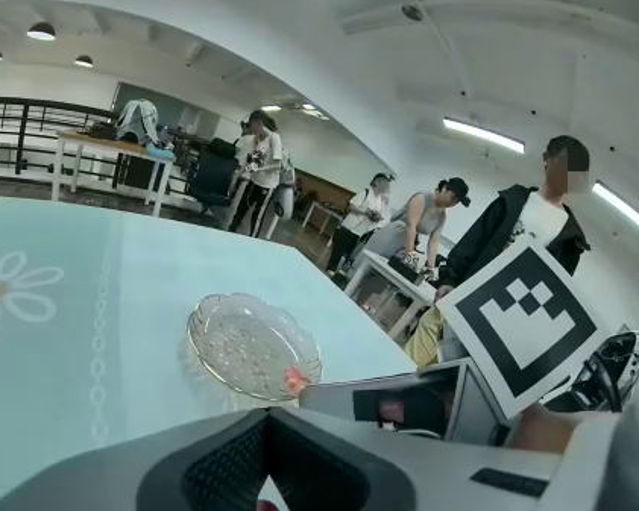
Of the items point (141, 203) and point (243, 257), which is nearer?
point (243, 257)

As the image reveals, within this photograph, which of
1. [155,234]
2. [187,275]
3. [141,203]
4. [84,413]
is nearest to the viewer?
[84,413]

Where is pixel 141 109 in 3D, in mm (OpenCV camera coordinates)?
(-1330, -1285, 1419)

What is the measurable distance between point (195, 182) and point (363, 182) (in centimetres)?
367.8

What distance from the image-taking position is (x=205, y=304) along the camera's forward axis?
234 mm

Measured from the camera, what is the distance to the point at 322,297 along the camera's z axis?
50.0cm

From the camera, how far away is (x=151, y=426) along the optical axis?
0.105 meters

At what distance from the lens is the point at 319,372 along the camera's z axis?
0.768 ft

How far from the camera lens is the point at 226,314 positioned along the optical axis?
25.5 centimetres

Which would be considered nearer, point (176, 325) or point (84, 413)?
point (84, 413)

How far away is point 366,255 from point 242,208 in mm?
1779

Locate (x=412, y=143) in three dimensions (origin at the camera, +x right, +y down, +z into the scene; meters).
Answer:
(1.971, -2.351, 4.776)

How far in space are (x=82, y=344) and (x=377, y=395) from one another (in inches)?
9.34

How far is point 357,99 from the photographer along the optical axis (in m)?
3.609

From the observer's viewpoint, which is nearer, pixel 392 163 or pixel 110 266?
pixel 110 266

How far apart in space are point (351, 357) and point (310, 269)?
323 millimetres

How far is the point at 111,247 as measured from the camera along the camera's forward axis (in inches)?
10.08

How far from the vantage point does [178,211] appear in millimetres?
2536

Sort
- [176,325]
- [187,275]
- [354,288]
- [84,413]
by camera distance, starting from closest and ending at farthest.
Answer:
[84,413] → [176,325] → [187,275] → [354,288]

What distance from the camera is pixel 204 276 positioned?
1.068 feet

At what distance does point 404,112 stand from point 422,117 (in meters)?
0.349

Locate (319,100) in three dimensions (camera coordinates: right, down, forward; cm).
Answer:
(9.2, -229.1, 325.5)

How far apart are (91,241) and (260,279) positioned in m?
0.295
